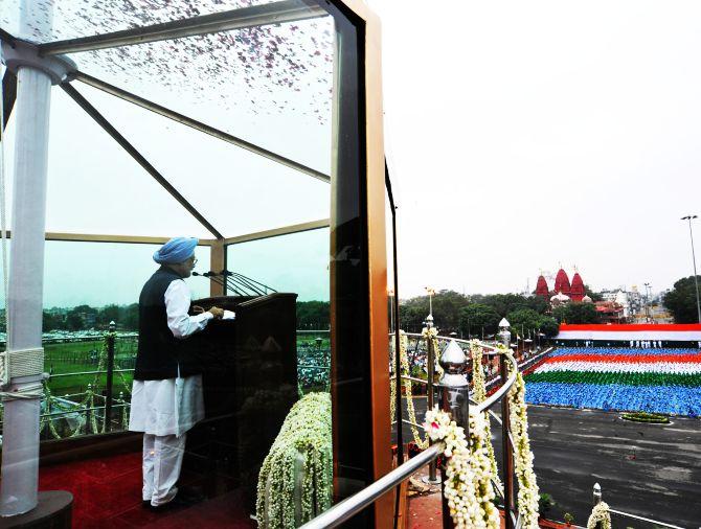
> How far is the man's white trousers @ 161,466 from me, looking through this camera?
approximately 3.035 meters
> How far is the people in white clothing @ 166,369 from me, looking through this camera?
approximately 3.048 meters
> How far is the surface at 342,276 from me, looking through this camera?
approximately 2.857 meters
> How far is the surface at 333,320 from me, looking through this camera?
approximately 2.816 meters
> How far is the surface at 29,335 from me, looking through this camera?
approximately 2.012 meters
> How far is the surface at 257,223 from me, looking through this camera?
approximately 2.825 meters
